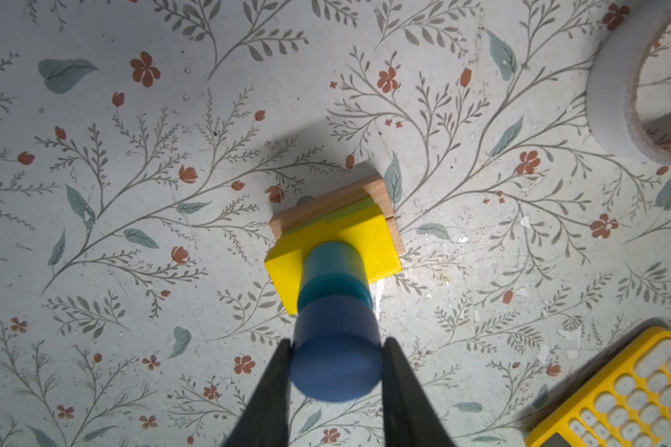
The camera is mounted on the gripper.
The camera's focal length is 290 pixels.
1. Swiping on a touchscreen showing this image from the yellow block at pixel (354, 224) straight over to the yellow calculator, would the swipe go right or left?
Right.
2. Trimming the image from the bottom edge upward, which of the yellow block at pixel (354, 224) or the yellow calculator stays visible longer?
The yellow block.
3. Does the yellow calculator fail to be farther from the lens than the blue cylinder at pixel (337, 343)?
No.
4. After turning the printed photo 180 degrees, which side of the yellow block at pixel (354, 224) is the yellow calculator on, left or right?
Left.
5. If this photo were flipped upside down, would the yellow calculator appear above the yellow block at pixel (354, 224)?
Yes.
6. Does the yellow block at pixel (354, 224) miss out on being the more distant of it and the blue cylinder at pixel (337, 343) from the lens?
No.
